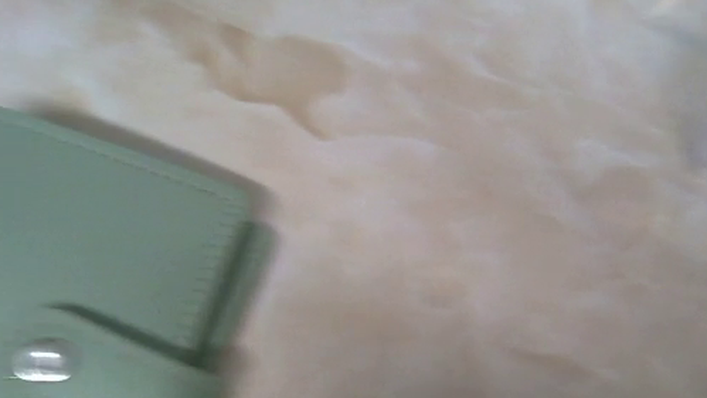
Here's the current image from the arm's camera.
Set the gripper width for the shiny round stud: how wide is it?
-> 1.4 centimeters.
